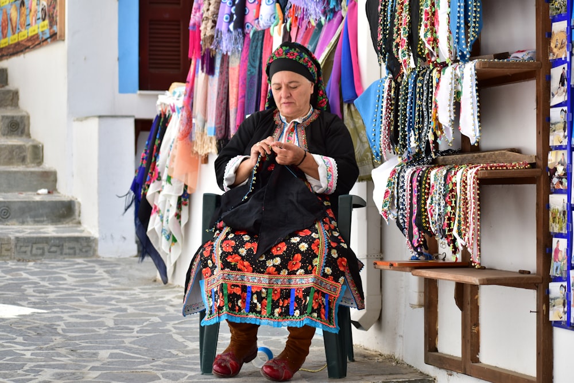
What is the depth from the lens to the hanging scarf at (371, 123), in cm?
601.8
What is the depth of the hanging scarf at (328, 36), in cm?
729.5
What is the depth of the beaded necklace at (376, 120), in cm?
586.2
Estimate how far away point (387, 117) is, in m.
5.762
